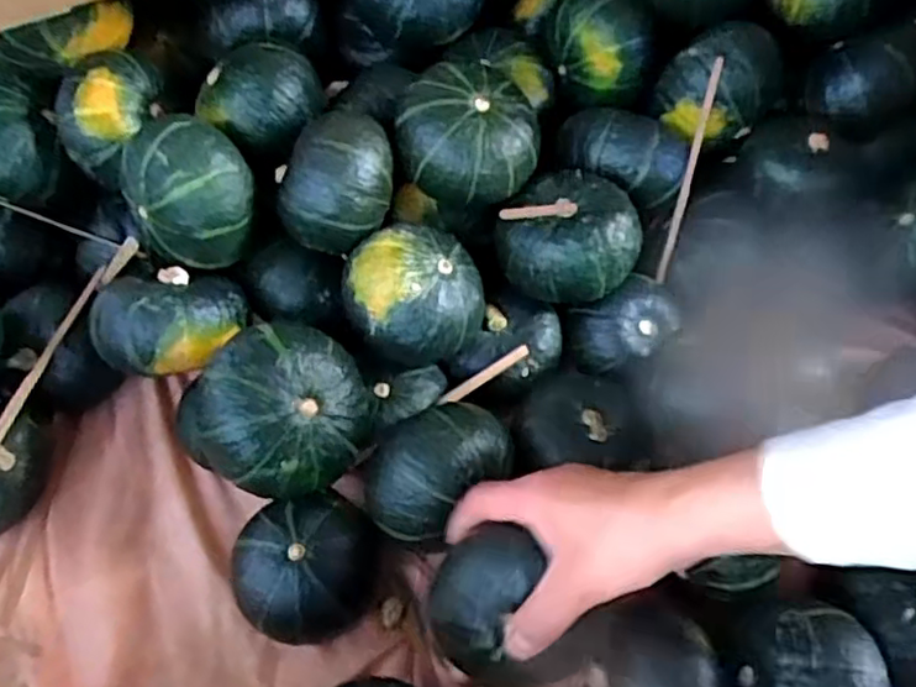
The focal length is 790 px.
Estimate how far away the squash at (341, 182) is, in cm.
51.0
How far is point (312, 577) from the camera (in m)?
0.446
